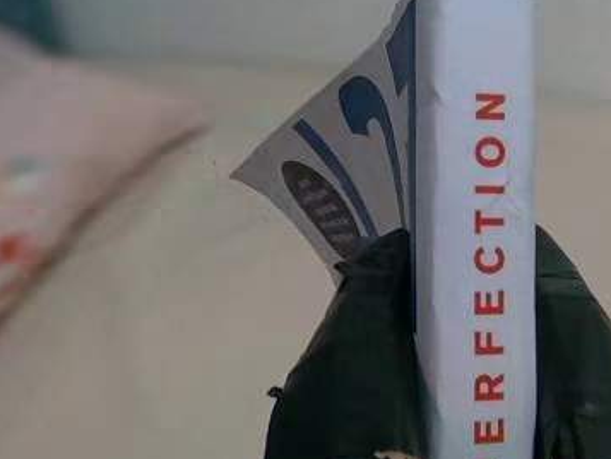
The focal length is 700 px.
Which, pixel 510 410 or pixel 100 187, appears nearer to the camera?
pixel 510 410

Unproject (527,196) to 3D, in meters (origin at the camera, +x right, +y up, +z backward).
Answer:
(0.023, 0.003, -0.070)

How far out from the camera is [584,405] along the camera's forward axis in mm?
62

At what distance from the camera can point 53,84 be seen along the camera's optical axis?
86.4cm

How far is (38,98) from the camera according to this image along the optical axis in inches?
33.27

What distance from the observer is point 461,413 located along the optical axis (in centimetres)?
6.8

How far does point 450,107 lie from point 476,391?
28 mm

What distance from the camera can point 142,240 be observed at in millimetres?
788

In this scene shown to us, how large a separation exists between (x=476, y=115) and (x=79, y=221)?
2.634 feet

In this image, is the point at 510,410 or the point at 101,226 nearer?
the point at 510,410

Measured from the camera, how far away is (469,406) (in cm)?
6.8

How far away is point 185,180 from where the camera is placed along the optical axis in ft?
2.820

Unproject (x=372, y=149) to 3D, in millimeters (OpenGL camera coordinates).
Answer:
(12, 15, -128)

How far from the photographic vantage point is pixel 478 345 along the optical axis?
0.224ft

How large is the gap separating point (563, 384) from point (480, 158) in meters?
0.023

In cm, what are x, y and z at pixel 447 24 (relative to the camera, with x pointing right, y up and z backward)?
(1.5, 2.1, -6.9)

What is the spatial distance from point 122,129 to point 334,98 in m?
0.767

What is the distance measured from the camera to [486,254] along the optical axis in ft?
0.226

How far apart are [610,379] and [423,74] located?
3.5 centimetres
